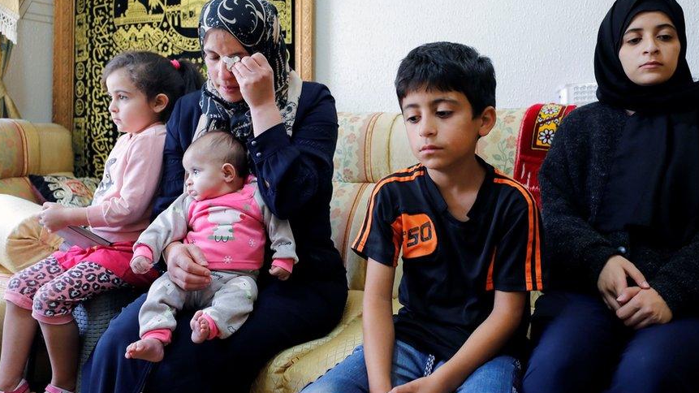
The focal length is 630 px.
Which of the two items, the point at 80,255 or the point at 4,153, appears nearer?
the point at 80,255

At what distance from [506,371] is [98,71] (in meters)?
2.35

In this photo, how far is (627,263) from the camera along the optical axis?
4.25 feet

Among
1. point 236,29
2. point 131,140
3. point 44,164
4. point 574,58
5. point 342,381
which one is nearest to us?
point 342,381

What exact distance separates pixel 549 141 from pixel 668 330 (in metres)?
0.72

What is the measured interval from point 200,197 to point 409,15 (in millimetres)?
1231

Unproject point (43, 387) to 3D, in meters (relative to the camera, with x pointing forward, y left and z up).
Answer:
(1.74, 0.84, -0.52)

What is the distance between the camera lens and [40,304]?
1.48 metres

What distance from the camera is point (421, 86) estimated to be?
1.22 metres

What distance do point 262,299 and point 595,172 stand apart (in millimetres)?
816

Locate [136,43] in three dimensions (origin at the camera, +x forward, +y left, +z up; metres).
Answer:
(2.75, 0.91, 0.66)

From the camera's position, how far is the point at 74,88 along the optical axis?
2.89 m

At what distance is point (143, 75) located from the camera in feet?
5.82

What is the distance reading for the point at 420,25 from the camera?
2.34 metres

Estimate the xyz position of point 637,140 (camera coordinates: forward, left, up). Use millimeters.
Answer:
(1437, -659, 129)

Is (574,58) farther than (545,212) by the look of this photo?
Yes

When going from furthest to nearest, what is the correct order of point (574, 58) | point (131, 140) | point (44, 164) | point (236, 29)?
1. point (44, 164)
2. point (574, 58)
3. point (131, 140)
4. point (236, 29)

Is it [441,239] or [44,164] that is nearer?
[441,239]

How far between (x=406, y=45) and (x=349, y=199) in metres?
0.69

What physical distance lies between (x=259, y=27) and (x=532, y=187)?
86 cm

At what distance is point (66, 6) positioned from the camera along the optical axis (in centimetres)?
287

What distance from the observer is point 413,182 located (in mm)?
1294

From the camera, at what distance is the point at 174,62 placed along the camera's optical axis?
6.31 feet
